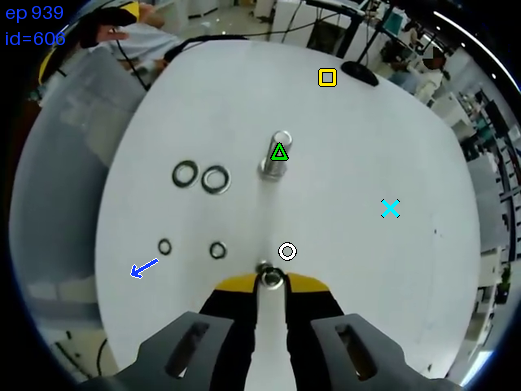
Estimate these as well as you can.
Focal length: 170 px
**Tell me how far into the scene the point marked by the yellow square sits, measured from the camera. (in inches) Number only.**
11.2

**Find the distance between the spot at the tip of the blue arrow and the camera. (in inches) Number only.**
5.8

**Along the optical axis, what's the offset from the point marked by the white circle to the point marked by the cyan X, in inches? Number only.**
1.3

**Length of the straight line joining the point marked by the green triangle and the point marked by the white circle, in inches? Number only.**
4.1

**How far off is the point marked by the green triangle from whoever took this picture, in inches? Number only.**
5.9

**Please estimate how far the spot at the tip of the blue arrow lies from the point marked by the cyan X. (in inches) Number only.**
14.3

